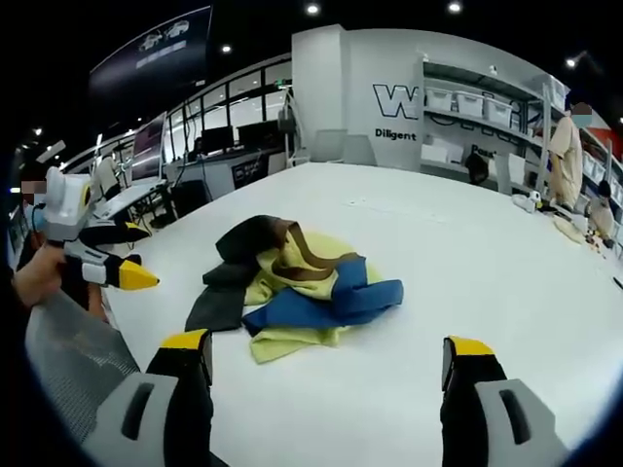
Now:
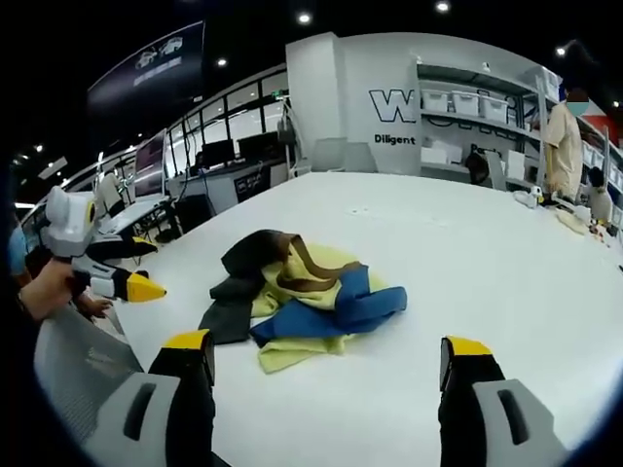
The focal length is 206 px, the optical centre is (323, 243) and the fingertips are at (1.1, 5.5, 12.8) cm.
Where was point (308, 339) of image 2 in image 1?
[301, 329]
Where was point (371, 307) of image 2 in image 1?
[367, 299]
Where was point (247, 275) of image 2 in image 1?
[242, 261]
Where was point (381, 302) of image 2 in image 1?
[377, 294]
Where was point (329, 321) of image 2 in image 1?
[325, 311]
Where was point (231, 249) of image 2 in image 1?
[226, 234]
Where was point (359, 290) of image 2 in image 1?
[357, 281]
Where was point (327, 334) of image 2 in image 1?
[321, 325]
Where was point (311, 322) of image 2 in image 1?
[305, 312]
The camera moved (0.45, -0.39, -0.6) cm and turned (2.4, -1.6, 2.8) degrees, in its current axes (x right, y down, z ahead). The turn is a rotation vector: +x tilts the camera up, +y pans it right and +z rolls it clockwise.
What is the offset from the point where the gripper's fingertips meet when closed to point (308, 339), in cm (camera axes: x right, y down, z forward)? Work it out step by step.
In image 1: (301, 329)
Lens distortion: small
With the camera's turn undone = (301, 329) rotated by (-2.4, 1.6, -2.8) degrees = (311, 340)
Disparity in x = 311 - 308 = 3 px, too small to triangulate
Estimated depth ≈ 20.7 cm
Right of the camera ≈ -1.7 cm
Down from the camera ≈ 10.4 cm
From the fingertips = (right, down, depth) - fingertips = (-1.7, 10.4, 20.7) - (1.1, 5.5, 12.8) = (-2.8, 4.9, 7.9) cm
Between the fingers? no
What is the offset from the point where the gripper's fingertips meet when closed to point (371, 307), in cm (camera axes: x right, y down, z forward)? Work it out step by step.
In image 1: (367, 299)
Lens distortion: small
With the camera's turn undone = (367, 299) rotated by (-2.4, 1.6, -2.8) degrees = (377, 306)
Disparity in x = 377 - 371 = 6 px, too small to triangulate
Estimated depth ≈ 20.5 cm
Right of the camera ≈ 5.0 cm
Down from the camera ≈ 6.8 cm
From the fingertips = (right, down, depth) - fingertips = (5.0, 6.8, 20.5) - (1.1, 5.5, 12.8) = (3.9, 1.3, 7.7) cm
Between the fingers? no
